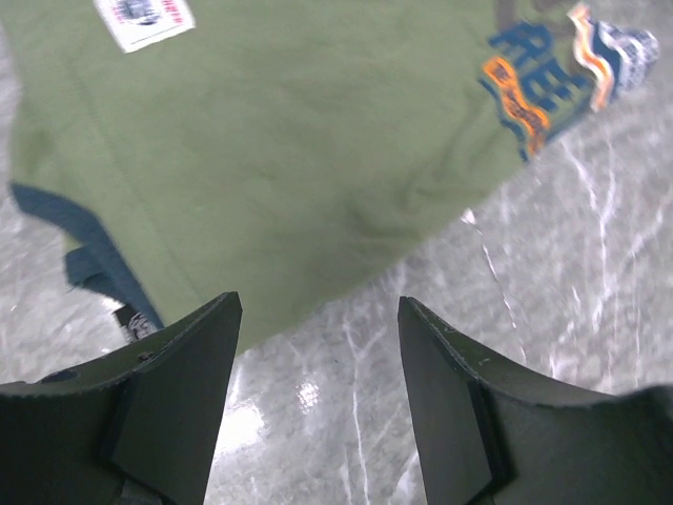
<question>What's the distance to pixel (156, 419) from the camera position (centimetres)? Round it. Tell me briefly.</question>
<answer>Depth: 8 centimetres.</answer>
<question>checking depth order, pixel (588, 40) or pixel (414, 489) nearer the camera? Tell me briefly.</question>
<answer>The nearer one is pixel (588, 40).</answer>
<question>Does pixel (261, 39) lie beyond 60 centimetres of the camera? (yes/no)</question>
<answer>No</answer>
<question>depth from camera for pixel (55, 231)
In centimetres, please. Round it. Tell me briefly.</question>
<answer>24 centimetres.</answer>
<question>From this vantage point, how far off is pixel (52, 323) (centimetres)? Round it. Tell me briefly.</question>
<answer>It's about 24 centimetres away.</answer>
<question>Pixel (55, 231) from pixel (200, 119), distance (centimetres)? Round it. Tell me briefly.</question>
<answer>I get 11 centimetres.</answer>
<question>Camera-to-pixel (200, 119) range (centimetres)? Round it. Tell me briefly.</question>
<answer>About 24 centimetres.</answer>
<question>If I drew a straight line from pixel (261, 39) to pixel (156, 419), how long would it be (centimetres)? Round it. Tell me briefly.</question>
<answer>The distance is about 23 centimetres.</answer>
